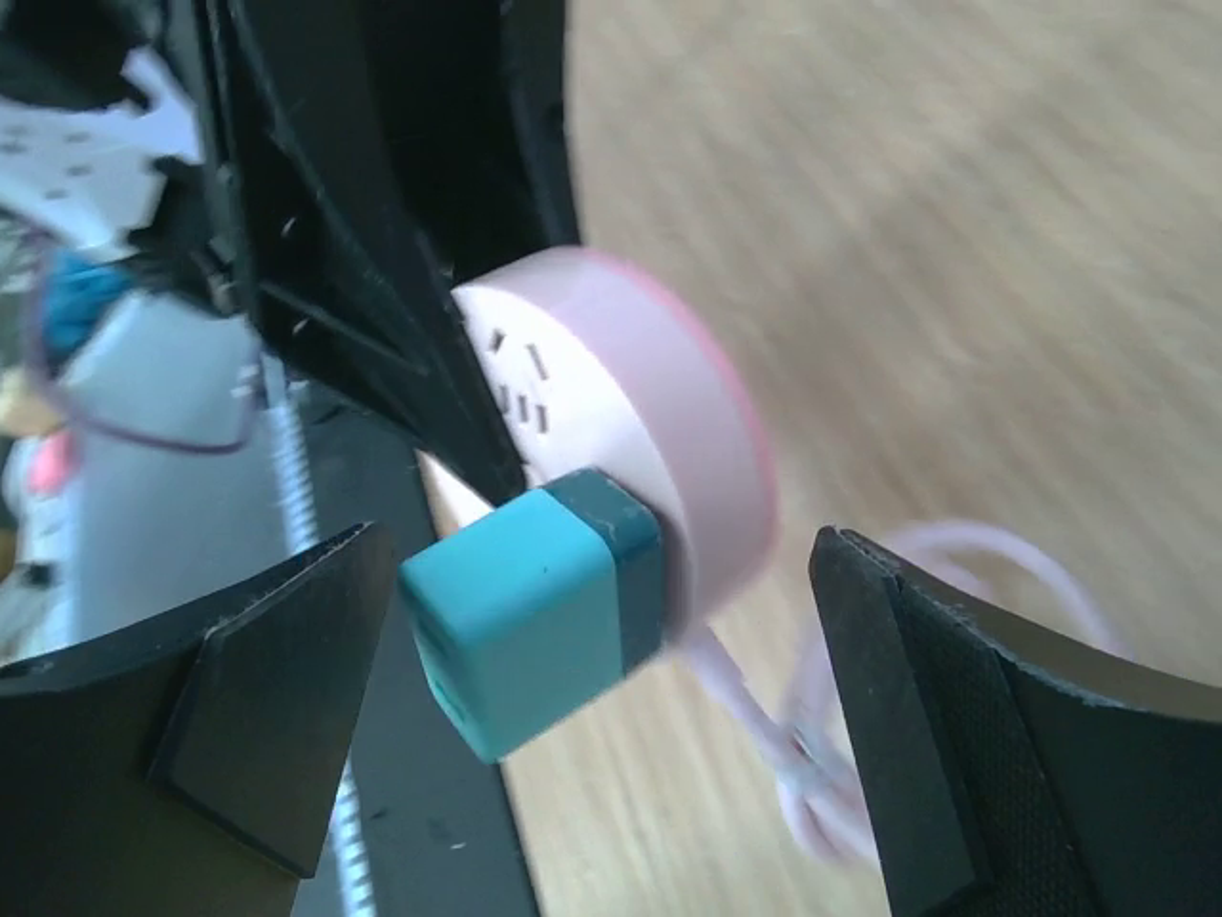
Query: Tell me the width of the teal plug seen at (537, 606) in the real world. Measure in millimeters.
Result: I'd estimate 48 mm.
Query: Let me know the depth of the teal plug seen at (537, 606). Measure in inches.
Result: 4.9 in or so.
